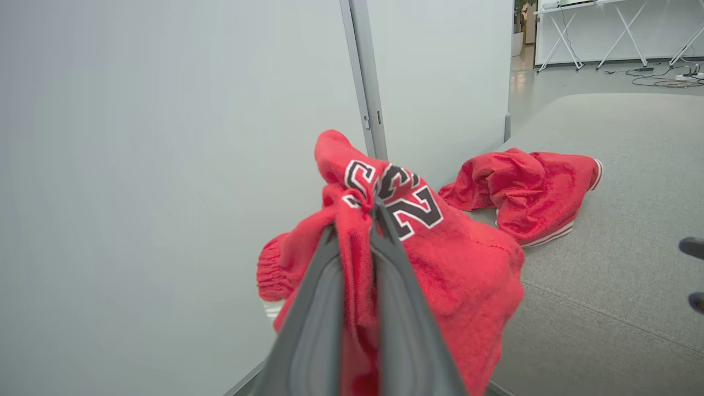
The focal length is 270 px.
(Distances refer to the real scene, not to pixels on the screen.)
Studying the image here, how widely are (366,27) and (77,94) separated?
1.819 ft

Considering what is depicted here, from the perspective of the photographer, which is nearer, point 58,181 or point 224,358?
point 58,181

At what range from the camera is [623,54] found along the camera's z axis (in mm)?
2977

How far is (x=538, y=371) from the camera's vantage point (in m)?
0.358

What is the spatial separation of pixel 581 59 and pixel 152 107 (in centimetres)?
455.4

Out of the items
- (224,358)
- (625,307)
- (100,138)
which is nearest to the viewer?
(625,307)

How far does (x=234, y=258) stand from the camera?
51.2 centimetres

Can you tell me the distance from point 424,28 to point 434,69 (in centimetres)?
12.6

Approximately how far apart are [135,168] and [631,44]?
4.631m

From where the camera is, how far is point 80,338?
14.27 inches

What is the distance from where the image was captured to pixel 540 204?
384 mm

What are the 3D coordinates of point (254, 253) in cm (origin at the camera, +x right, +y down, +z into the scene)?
(-19.9, 13.0, 53.9)

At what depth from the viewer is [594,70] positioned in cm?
315.9

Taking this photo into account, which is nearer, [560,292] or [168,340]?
[560,292]

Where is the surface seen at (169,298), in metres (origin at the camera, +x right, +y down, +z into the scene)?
(-0.312, 0.187, 0.443)

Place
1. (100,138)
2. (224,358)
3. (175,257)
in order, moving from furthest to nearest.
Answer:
(224,358) > (175,257) > (100,138)

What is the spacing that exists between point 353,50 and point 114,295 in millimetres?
646

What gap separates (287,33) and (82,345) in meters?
0.603

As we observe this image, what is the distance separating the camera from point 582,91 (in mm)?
2582

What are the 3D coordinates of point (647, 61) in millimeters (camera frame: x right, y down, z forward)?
(3399, -1473, 2873)

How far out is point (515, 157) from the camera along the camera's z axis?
1.366ft

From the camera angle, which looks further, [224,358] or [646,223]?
[224,358]

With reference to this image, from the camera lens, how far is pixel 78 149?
0.324 m
